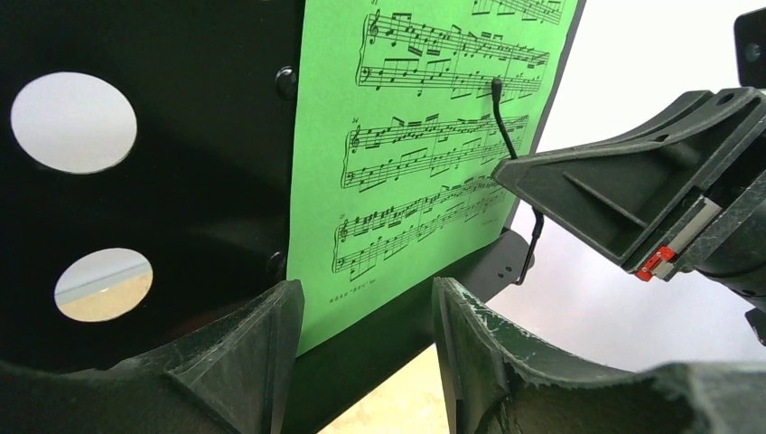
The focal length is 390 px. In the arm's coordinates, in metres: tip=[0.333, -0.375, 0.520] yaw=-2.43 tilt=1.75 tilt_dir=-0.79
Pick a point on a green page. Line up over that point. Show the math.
Green page: pixel (400, 205)
Spot straight below the gripper: (330, 360)
Gap right in the image ≈ 0.013 m
Gap up in the image ≈ 0.058 m
Image right, in the arm's axes = (cos(yaw), sin(yaw)) = (cos(-2.43), sin(-2.43)) = (-0.757, -0.653)
Image up, in the arm's axes = (-sin(yaw), cos(yaw)) = (0.653, -0.757)
Move = gap right × image right + gap up × image up = 0.013 × (-0.757, -0.653) + 0.058 × (0.653, -0.757) = (0.028, -0.052) m
Goal = tip + move = (0.333, -0.375) + (0.028, -0.052) = (0.361, -0.427) m
Distance to move = √(0.028² + (-0.052)²) = 0.059 m
Lined up already (within 0.02 m)? 0.059 ≥ 0.02, so no
